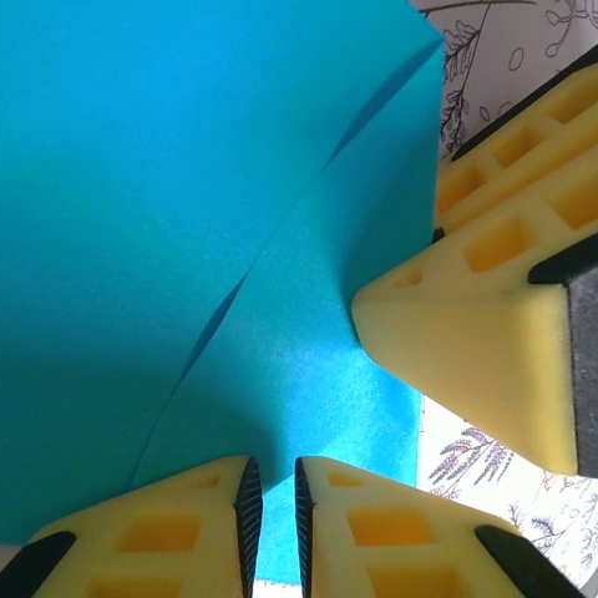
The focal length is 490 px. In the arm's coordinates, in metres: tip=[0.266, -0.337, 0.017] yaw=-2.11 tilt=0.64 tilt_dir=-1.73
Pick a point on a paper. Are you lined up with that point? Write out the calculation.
Paper: pixel (112, 249)
Spot straight below the gripper: (270, 474)
Error right in the picture: about -0.027 m
Error up in the picture: about 0.047 m
Picture right, in the arm's axes = (cos(yaw), sin(yaw)) = (cos(-2.11), sin(-2.11)) = (-0.513, -0.858)
Picture up, in the arm's axes = (-sin(yaw), cos(yaw)) = (0.858, -0.513)
Move = error right * picture right + error up * picture up = -0.027 * (-0.513, -0.858) + 0.047 * (0.858, -0.513) = (0.054, -0.001) m
New position = tip + move = (0.266, -0.337) + (0.054, -0.001) = (0.320, -0.338) m
Length of the move = sqrt(0.054^2 + (-0.001)^2) = 0.054 m
Lined up (within 0.02 m)? 0.054 >= 0.02, so no
